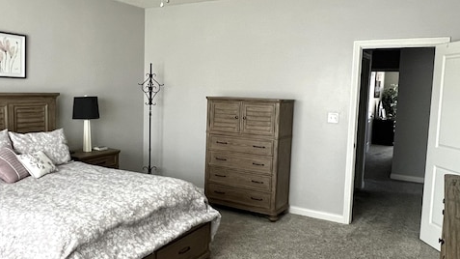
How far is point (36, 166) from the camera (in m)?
3.43
